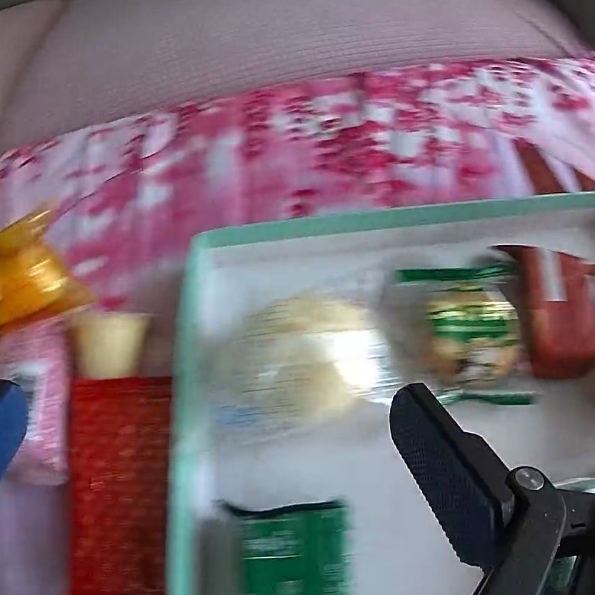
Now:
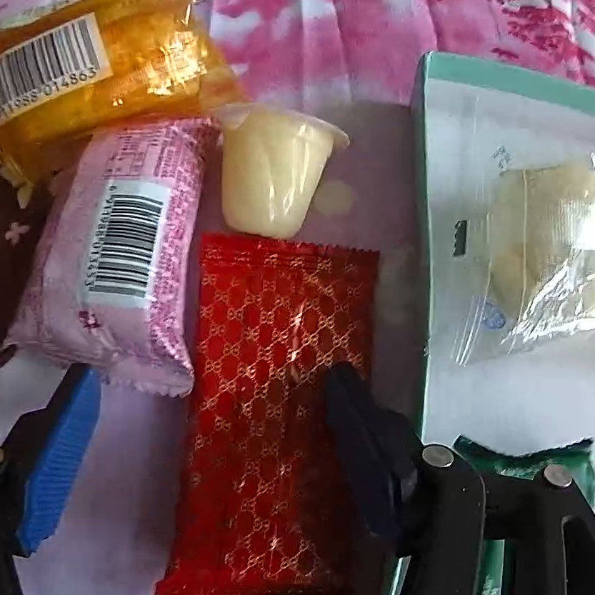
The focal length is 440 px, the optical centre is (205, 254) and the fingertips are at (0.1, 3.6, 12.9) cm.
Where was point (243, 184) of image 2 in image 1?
[88, 356]
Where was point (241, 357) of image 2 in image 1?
[96, 460]
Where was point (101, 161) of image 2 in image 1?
[6, 350]
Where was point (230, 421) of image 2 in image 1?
[93, 495]
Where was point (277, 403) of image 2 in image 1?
[121, 482]
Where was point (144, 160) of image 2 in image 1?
[29, 349]
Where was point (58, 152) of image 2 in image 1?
out of view
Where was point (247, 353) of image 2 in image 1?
[100, 457]
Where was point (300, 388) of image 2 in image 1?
[135, 471]
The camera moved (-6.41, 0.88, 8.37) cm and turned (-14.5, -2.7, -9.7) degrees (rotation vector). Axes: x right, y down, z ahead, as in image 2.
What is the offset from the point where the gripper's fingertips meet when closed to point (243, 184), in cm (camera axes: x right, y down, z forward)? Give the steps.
Match in image 1: (88, 356)
Lens distortion: small
Without the rotation = (88, 356) rotated by (14.5, 2.7, 9.7) degrees = (106, 224)
Disparity in x = 106 - 243 = -137 px
Pixels from centre = 106 - 205 = -99 px
Depth = (focal length × move right - pixels from centre × move ahead) / disparity = (440 × (-6.41) - (-99) × 8.37) / (-137) = (-2820.4 - (-828.63)) / (-137) = -1991.77 / (-137) = 14.5 cm
Right of the camera = (x - centre x) × depth / focal length = (243 - 205) × 14.5 / 440 = 1.3 cm
Down from the camera = (y - centre y) × depth / focal length = (184 - 254) × 14.5 / 440 = -2.3 cm
Offset = (right, down, depth) - fingertips = (1.3, -2.3, 14.5) - (0.1, 3.6, 12.9) = (1.2, -5.9, 1.6) cm
Between the fingers? no
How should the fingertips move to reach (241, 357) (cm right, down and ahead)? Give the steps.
Match in image 1: (96, 460)
Lens distortion: too large to triangulate
Estimated depth ≈ 12.4 cm
Right of the camera = (x - centre x) × depth / focal length = (241 - 205) × 12.4 / 440 = 1.0 cm
Down from the camera = (y - centre y) × depth / focal length = (357 - 254) × 12.4 / 440 = 2.9 cm
Offset = (right, down, depth) - fingertips = (1.0, 2.9, 12.4) - (0.1, 3.6, 12.9) = (0.9, -0.7, -0.5) cm
Between the fingers? yes
